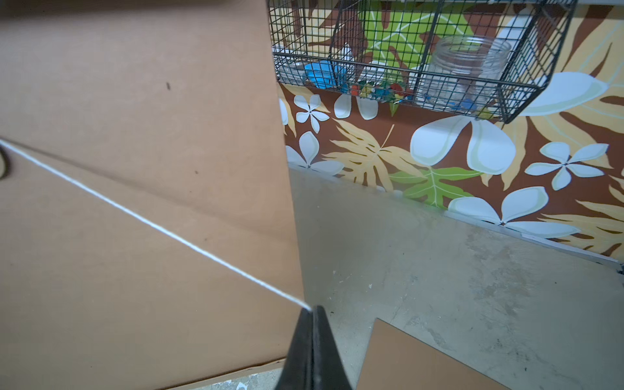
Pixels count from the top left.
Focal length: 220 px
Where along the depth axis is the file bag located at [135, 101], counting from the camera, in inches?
3.4 in
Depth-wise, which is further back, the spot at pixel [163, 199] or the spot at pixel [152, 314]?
the spot at pixel [152, 314]
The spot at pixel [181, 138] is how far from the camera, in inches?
3.7 in
